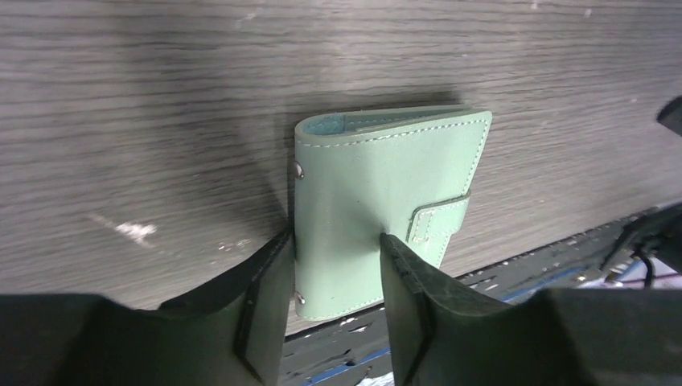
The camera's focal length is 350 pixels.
Which of point (640, 242) and point (398, 17) is at the greater distance from the camera? Tell me briefly.
Answer: Point (640, 242) is more distant.
Measure the straight-line distance from point (398, 17) to point (401, 57). Tell me briefly.
Answer: Best guess: 0.013 meters.
Point (80, 277) is how far from the camera? Tell me briefly.
Answer: Roughly 0.117 meters.
How far back from the lens is point (349, 211)? Tell me briefly.
Answer: Point (349, 211) sits about 0.128 meters away.
Need the closer of point (579, 125) and point (401, 57) to the camera. Tell me briefly.
Answer: Point (401, 57), by the look of it.
Now find how far point (80, 277) is from point (306, 158). Tell me briefly.
Answer: Roughly 0.088 meters.
If I'm looking through this camera, how far away is point (306, 158)? Tell me briefly.
Answer: About 0.112 meters.
